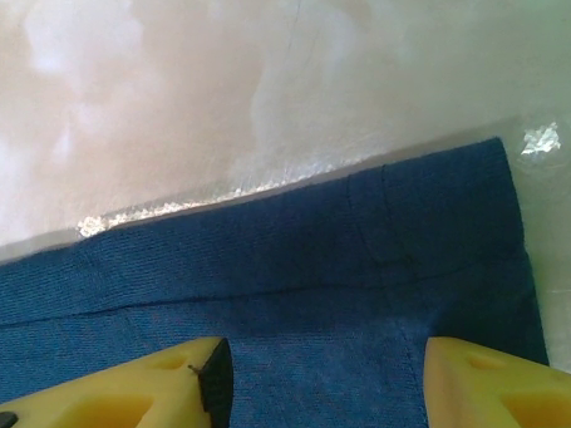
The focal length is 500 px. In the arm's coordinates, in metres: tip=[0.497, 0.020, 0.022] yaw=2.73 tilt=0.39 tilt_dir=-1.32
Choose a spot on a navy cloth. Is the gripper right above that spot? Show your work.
Navy cloth: pixel (328, 283)
Spot straight below the gripper: (333, 349)
Gap right in the image ≈ -0.001 m
Gap up in the image ≈ 0.014 m
Image right, in the arm's axes = (cos(yaw), sin(yaw)) = (cos(2.73), sin(2.73)) = (-0.916, 0.400)
Image up, in the arm's axes = (-sin(yaw), cos(yaw)) = (-0.400, -0.916)
Move = gap right × image right + gap up × image up = -0.001 × (-0.916, 0.400) + 0.014 × (-0.400, -0.916) = (-0.005, -0.013) m
Goal = tip + move = (0.497, 0.020) + (-0.005, -0.013) = (0.492, 0.007) m
Length of the move = √((-0.005)² + (-0.013)²) = 0.014 m
Lined up (within 0.02 m)? 0.014 < 0.02, so yes
